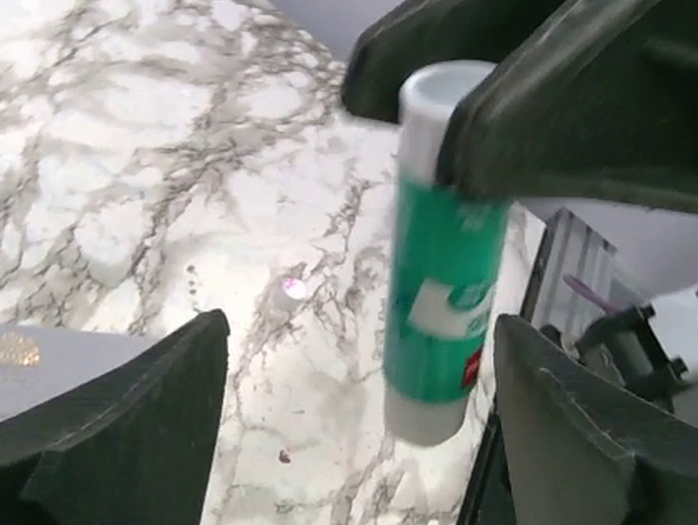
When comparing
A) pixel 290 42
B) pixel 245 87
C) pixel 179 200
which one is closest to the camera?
pixel 179 200

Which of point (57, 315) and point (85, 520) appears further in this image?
point (57, 315)

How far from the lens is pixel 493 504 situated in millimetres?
517

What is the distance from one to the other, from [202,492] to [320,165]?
21.04 inches

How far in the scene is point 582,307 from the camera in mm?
725

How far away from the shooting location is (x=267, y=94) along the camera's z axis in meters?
0.665

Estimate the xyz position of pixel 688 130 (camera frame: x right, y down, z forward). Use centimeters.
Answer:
(6.1, -2.4, 11.2)

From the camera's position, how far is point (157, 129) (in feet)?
1.856

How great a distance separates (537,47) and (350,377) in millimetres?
456

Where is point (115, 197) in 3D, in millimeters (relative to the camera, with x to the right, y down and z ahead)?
(-177, -50, 507)

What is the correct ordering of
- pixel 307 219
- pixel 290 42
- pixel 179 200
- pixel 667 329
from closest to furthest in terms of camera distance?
pixel 667 329, pixel 179 200, pixel 307 219, pixel 290 42

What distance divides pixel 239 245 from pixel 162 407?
0.439 metres

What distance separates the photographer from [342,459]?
47.8 cm

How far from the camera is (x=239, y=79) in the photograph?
25.90 inches

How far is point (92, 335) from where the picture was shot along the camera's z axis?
0.435m

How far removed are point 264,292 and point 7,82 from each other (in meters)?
0.257

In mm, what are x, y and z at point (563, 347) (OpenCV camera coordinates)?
(225, 89, 672)

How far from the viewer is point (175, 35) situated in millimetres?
646

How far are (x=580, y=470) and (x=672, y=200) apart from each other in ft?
0.175

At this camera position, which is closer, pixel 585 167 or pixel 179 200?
pixel 585 167

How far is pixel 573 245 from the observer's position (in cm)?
78.9

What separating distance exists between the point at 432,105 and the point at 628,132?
0.117 ft

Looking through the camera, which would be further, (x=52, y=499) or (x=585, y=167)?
(x=585, y=167)
